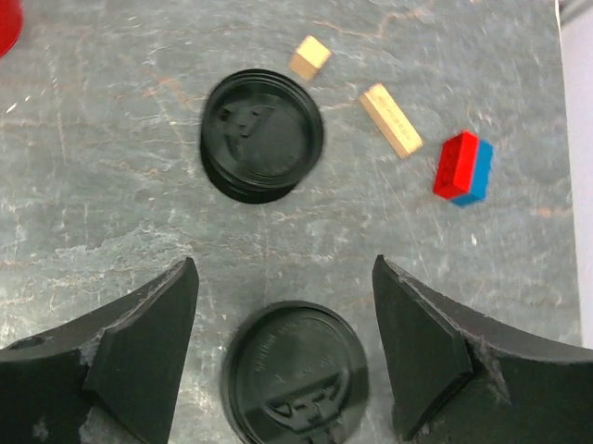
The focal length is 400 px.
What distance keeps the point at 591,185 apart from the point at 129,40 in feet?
1.784

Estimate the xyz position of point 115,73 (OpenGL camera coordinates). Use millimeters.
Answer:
(-150, 123, -327)

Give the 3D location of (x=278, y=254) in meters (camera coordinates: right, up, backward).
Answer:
(-0.016, -0.028, -0.341)

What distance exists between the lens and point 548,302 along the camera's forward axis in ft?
1.428

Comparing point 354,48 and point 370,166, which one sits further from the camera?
point 354,48

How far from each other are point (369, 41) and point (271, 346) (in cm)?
34.6

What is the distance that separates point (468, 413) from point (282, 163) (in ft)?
0.817

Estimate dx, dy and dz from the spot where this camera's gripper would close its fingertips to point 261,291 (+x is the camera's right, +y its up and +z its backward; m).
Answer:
(-0.024, -0.040, -0.180)

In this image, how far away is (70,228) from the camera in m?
0.291

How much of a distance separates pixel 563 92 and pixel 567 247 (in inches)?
8.20

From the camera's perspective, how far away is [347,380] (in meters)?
0.231

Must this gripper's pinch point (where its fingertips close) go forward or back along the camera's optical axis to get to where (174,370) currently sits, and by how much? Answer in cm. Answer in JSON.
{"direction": "back", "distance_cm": 3.1}

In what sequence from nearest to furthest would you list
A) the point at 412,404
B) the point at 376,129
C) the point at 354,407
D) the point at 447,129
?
the point at 412,404
the point at 354,407
the point at 376,129
the point at 447,129

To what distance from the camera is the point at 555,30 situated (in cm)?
54.6

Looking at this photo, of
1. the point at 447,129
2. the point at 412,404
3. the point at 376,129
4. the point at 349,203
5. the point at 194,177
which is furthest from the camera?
the point at 447,129

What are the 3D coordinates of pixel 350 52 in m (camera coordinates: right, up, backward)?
(0.056, 0.176, -0.416)

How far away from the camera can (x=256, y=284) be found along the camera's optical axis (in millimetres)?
329

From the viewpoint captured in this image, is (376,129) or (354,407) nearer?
(354,407)

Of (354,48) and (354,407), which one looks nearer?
(354,407)

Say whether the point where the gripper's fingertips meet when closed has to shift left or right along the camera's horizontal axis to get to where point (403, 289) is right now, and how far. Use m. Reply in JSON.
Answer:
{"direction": "right", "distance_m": 0.034}

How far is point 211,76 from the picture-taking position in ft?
1.170

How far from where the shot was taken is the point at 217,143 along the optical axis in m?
0.287

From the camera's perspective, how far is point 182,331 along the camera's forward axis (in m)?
0.127

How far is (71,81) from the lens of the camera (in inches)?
12.35

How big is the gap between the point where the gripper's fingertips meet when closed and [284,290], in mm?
192

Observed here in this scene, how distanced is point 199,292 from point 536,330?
1.145 feet

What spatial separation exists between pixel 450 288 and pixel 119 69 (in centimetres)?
36.1
